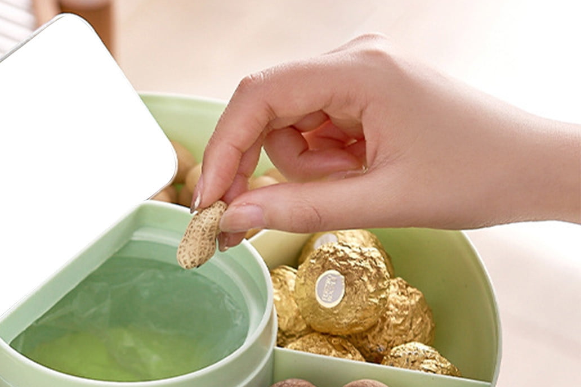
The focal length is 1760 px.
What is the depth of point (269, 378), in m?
0.665
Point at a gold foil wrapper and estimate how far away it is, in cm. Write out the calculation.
Pixel: (345, 239)
Opposite edges: (306, 241), (383, 246)
Apparent size = sqrt((383 - 306)**2 + (246 - 241)**2) = 77 px
True size ~ 3.1 cm
Distance from the camera = focal length * true size / apparent size = 1760 * 3.1 / 77 = 70.9 cm
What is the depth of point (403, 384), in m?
0.655
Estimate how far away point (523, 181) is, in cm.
62.6
